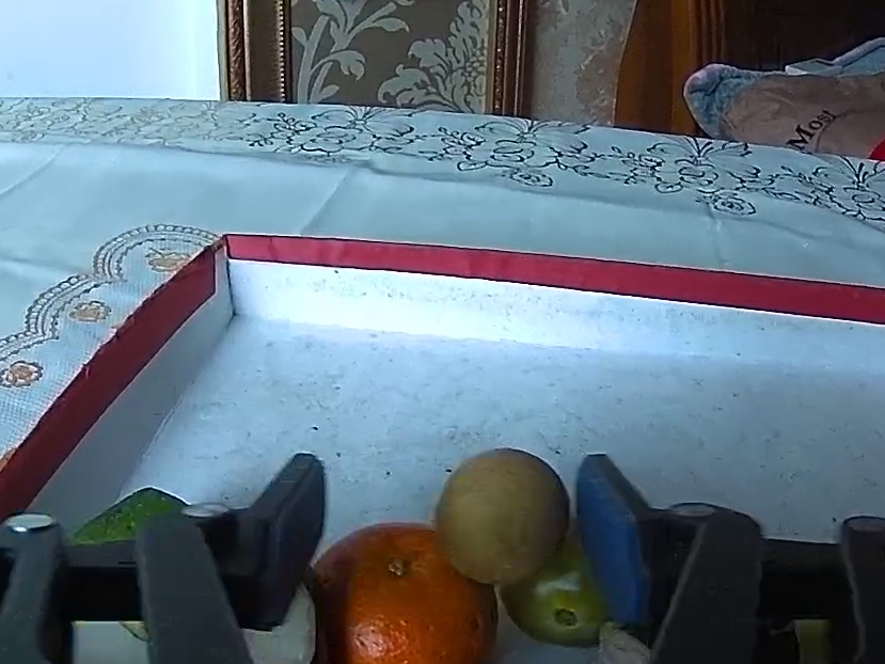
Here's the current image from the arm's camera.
- gripper opening for the brown fruit: 27 millimetres
- lens-to-brown fruit distance: 157 millimetres
- camera range to the orange: 152 millimetres
